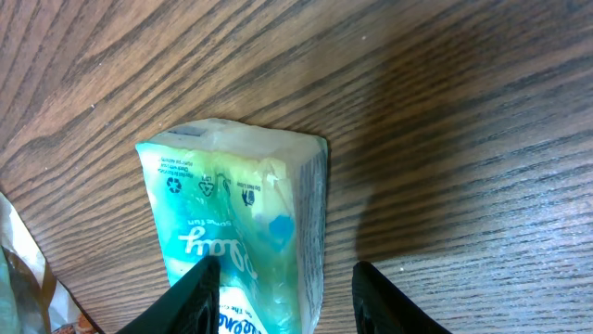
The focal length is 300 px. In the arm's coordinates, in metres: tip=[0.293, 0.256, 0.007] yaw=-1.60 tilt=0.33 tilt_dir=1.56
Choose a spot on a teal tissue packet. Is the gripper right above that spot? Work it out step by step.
Teal tissue packet: pixel (235, 223)
Going straight down, the gripper lands at: (293, 276)
Error right in the image: about -0.014 m
Error up in the image: about 0.022 m
Image right, in the arm's axes = (cos(yaw), sin(yaw)) = (cos(-1.60), sin(-1.60)) = (-0.029, -1.000)
Image up, in the arm's axes = (-sin(yaw), cos(yaw)) = (1.000, -0.029)
Move = error right * image right + error up * image up = -0.014 * (-0.029, -1.000) + 0.022 * (1.000, -0.029) = (0.022, 0.013) m
Target = tip + move = (0.293, 0.256) + (0.022, 0.013) = (0.315, 0.269) m
Length of the move = sqrt(0.022^2 + 0.013^2) = 0.026 m
Lined up (within 0.02 m)? 0.026 >= 0.02, so no
